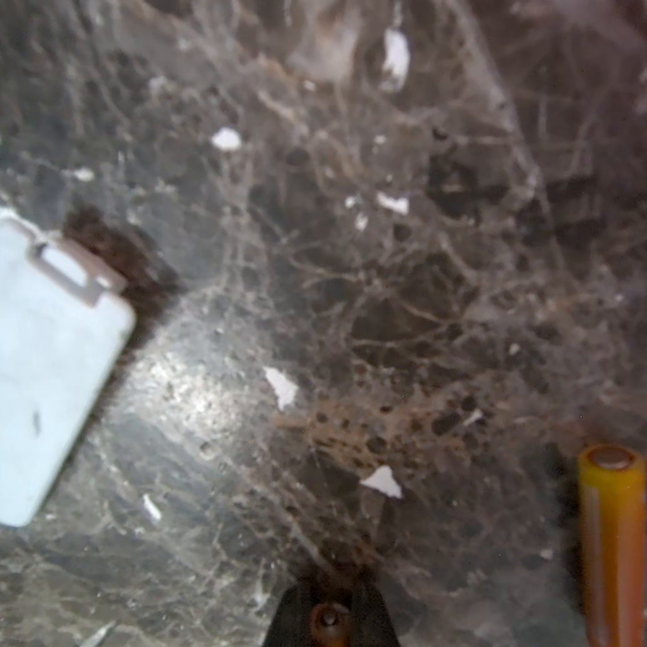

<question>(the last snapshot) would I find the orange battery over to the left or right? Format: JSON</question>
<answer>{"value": "right"}</answer>
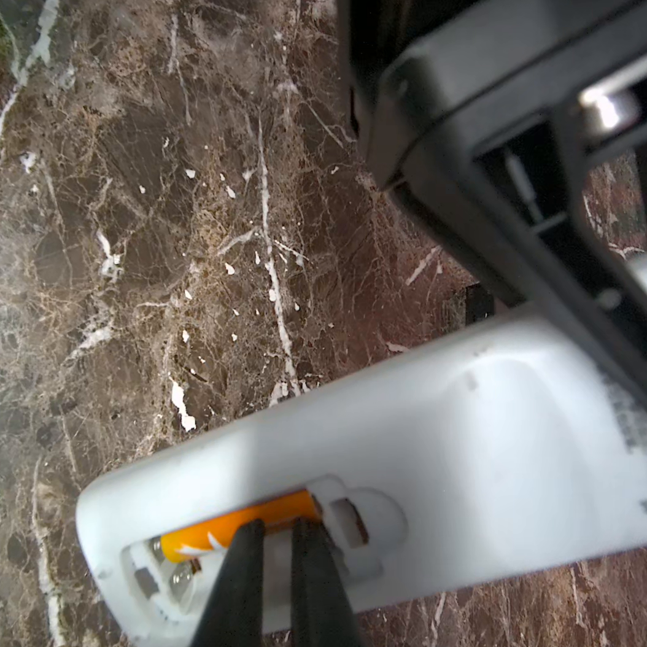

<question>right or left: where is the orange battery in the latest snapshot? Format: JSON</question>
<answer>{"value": "left"}</answer>
